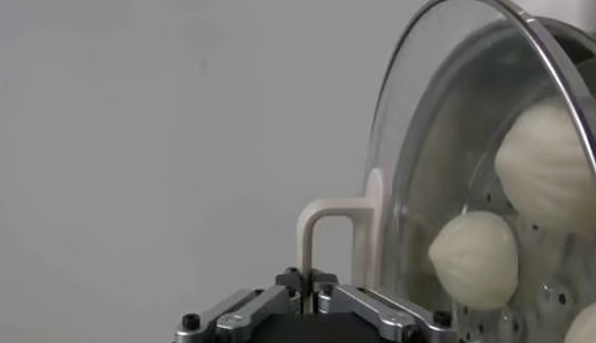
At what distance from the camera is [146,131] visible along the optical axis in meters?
0.558

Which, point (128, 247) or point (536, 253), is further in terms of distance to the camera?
point (128, 247)

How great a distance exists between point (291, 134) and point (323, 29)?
0.155m

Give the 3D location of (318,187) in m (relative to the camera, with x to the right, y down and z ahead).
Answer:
(0.030, 0.024, 0.566)

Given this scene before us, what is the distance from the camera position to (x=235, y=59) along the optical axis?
54.7 centimetres

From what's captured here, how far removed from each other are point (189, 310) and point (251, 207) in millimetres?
194

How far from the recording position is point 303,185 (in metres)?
0.565

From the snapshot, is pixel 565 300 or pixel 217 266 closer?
pixel 565 300

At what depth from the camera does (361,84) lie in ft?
1.822

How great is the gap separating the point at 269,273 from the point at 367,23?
393mm

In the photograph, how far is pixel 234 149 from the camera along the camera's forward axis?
0.558m

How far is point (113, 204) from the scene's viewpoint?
566mm

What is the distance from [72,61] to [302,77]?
1.120 ft

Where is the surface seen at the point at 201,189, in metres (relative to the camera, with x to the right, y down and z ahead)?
(-0.146, 0.028, 0.564)

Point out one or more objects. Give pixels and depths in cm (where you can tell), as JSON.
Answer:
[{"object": "baozi", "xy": [475, 259], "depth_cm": 27.8}, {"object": "lid", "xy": [454, 111]}]

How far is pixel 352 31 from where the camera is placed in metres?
0.550

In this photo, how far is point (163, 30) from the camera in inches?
21.58

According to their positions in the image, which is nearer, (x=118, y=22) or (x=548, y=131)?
(x=548, y=131)
